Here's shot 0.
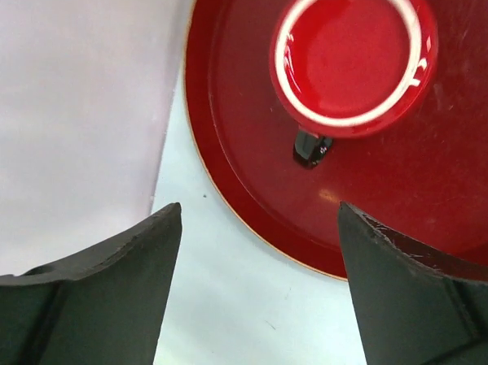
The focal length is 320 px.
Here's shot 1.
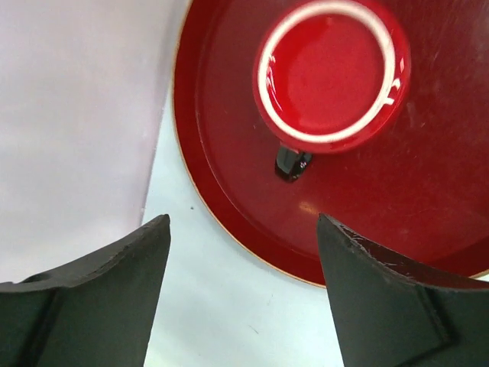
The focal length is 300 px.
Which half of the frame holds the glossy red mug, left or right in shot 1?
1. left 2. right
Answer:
2
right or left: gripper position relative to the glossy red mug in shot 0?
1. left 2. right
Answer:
1
